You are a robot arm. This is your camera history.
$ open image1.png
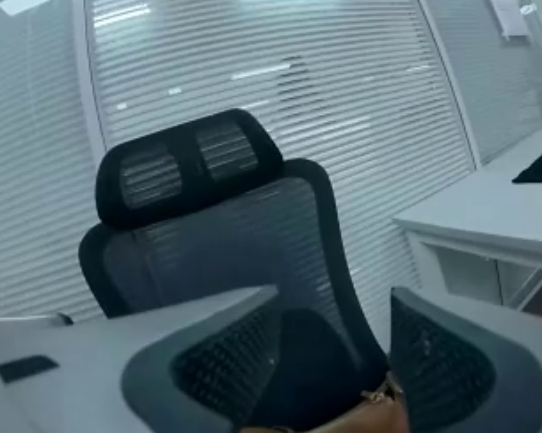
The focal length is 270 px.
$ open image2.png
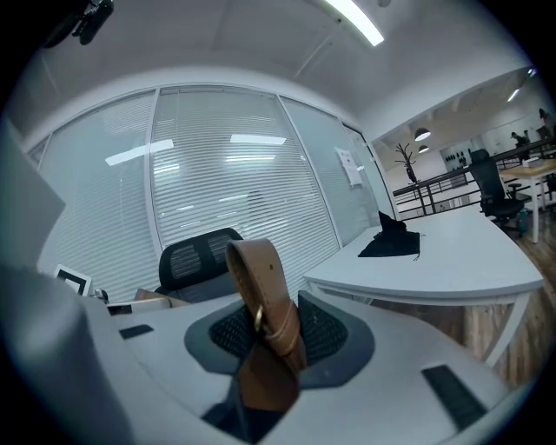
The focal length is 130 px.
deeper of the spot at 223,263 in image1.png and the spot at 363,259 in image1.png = the spot at 363,259 in image1.png
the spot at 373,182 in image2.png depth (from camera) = 69 in
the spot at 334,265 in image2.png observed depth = 29 in
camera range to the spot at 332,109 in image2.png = 62 in
